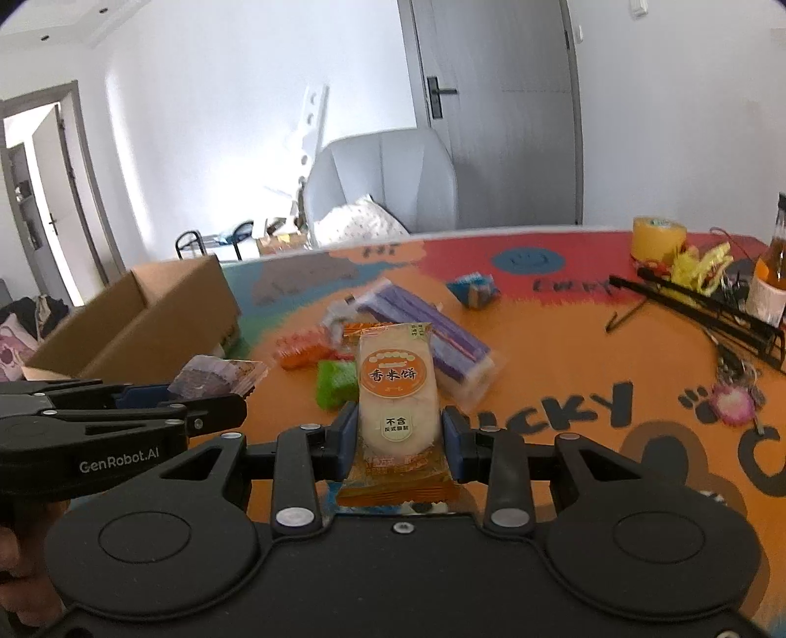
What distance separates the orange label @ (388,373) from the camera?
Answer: 5.2 inches
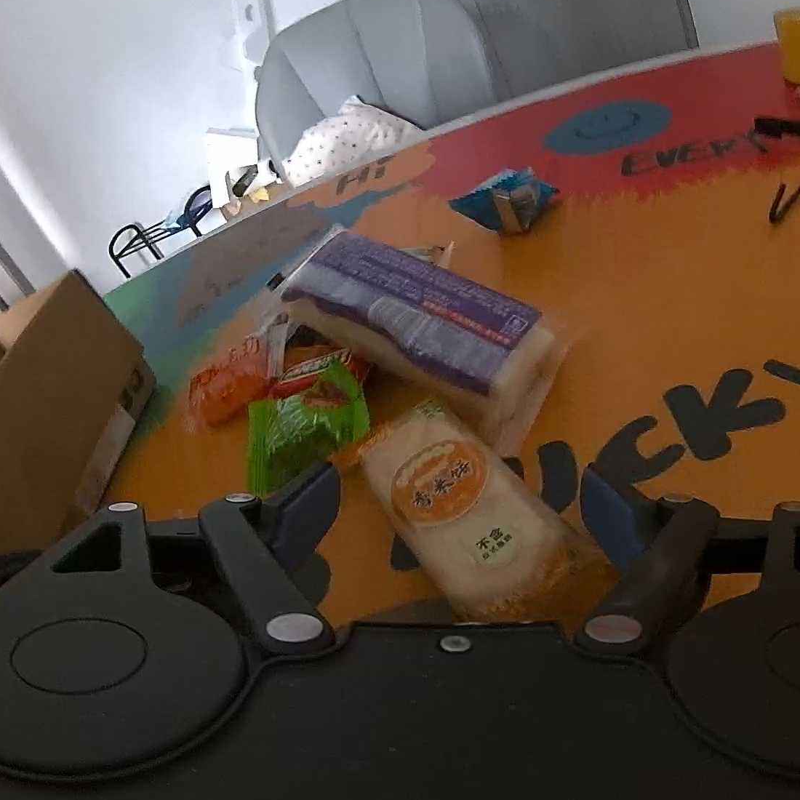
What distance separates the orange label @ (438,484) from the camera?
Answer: 6.2 inches
